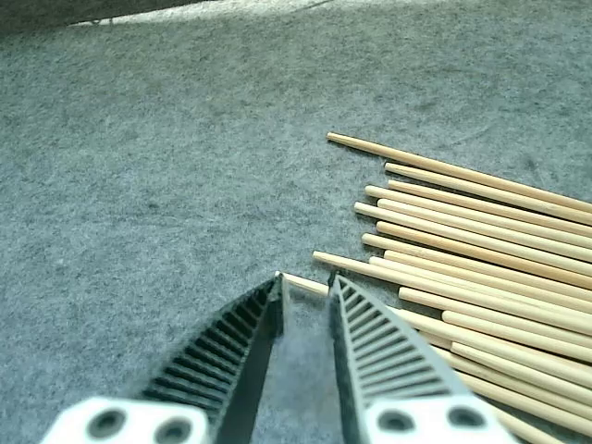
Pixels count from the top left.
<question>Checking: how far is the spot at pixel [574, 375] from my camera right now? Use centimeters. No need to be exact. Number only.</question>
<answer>16</answer>
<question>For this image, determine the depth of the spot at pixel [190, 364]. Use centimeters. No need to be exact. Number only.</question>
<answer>9</answer>
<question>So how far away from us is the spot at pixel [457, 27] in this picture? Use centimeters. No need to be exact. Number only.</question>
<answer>29</answer>
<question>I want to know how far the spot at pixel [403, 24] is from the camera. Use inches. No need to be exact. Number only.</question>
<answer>12</answer>
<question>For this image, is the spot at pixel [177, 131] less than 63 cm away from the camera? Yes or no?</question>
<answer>Yes.</answer>
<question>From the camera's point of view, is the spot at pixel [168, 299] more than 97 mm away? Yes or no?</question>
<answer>Yes.</answer>
